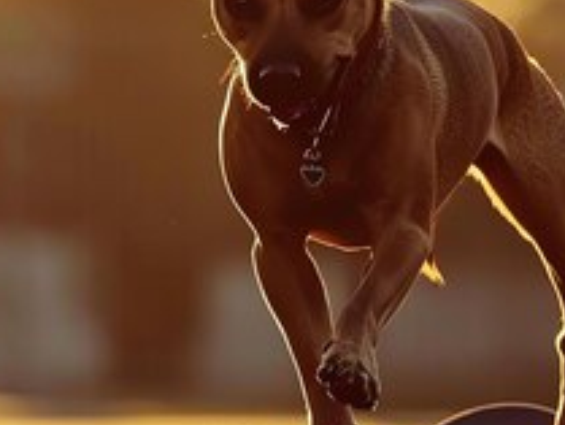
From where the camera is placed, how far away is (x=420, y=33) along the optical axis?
1118 cm

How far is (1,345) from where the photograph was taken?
3868 cm

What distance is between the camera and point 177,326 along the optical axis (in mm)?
38646

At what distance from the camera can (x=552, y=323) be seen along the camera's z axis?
3939cm

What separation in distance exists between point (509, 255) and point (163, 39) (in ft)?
13.0

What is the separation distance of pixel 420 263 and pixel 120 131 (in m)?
28.7

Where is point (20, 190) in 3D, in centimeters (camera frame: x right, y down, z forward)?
(-251, -21, 3933)

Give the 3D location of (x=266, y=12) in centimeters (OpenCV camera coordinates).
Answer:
(-4, -50, 1038)

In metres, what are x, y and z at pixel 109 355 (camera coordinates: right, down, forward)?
(-1.60, 1.33, 38.08)

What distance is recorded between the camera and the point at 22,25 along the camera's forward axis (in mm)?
41548

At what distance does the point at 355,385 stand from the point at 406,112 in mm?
1065

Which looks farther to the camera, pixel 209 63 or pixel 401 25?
pixel 209 63

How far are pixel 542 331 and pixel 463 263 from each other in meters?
1.00

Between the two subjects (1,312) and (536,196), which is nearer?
(536,196)

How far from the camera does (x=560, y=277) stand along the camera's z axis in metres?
11.9

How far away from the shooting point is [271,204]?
10.8 m

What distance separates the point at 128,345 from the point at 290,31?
92.1 ft

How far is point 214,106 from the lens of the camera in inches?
1561

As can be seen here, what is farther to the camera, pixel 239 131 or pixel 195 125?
pixel 195 125

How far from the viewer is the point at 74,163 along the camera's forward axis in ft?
129

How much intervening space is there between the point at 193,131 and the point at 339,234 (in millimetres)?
28560
